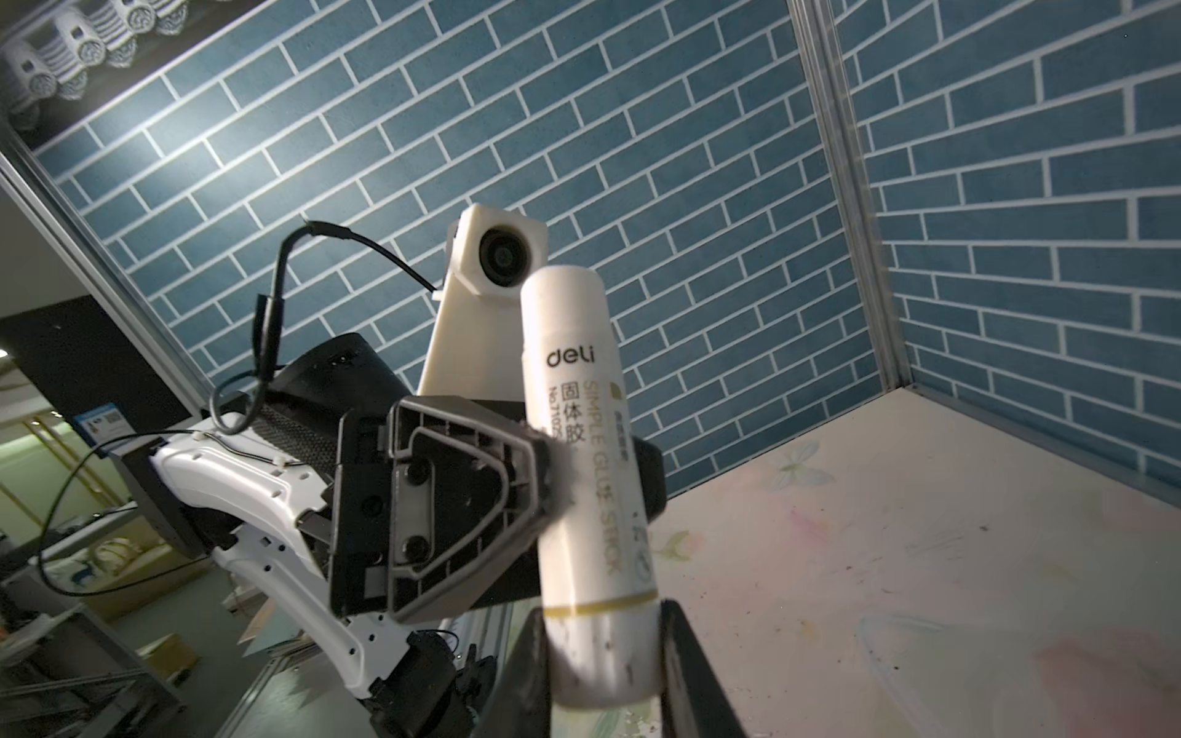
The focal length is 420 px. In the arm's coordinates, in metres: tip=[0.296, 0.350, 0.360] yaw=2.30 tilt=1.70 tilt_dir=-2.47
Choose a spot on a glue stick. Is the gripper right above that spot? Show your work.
Glue stick: at (572, 383)
Going straight down, the gripper lands at: (596, 624)
Error right in the image ≈ 0.015 m, ignoring height (the point only appears left of the landing spot because of the viewpoint)
Error up in the image ≈ 0.018 m
Image right, in the arm's axes = (cos(yaw), sin(yaw)) = (cos(2.30), sin(2.30)) = (-0.666, 0.746)
Image up, in the arm's axes = (-sin(yaw), cos(yaw)) = (-0.746, -0.666)
Move = error right * image right + error up * image up = 0.015 * (-0.666, 0.746) + 0.018 * (-0.746, -0.666) = (-0.023, -0.001) m
Target = tip + move = (0.296, 0.350) + (-0.023, -0.001) = (0.273, 0.349) m
Distance to move = sqrt((-0.023)^2 + (-0.001)^2) = 0.023 m
Lined up (within 0.02 m)? 0.023 >= 0.02, so no
